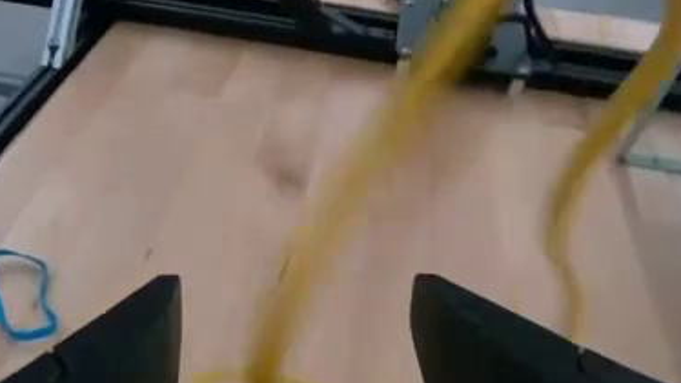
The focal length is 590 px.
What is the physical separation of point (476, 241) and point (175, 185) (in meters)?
0.219

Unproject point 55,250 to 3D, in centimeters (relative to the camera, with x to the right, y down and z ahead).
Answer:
(-18.6, 3.9, 36.3)

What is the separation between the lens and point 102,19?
0.580m

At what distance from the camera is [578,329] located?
391mm

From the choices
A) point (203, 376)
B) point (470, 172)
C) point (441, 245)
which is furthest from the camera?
point (470, 172)

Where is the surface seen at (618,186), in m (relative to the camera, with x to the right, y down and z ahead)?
(0.216, -0.003, 0.506)

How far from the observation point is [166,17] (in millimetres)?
596

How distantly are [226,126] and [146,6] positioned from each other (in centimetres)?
20.2

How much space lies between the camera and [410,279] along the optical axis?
0.398 m

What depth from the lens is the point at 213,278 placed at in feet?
1.215

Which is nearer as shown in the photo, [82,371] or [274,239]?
[82,371]

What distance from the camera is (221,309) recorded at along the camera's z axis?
13.93 inches

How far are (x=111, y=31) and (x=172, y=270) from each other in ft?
1.059

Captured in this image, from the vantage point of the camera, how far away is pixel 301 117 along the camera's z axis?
512 mm

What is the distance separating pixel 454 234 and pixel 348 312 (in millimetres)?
109

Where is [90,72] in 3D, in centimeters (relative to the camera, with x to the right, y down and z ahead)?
(-23.0, -11.0, 51.9)

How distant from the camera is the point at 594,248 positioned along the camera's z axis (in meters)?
0.448

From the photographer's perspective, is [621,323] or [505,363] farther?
[621,323]

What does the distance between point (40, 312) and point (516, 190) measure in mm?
355

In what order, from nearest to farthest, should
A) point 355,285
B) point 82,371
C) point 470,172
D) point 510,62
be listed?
point 82,371
point 355,285
point 470,172
point 510,62

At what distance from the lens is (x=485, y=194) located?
47.4 cm

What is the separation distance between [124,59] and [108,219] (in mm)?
216

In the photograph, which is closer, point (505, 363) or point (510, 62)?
point (505, 363)
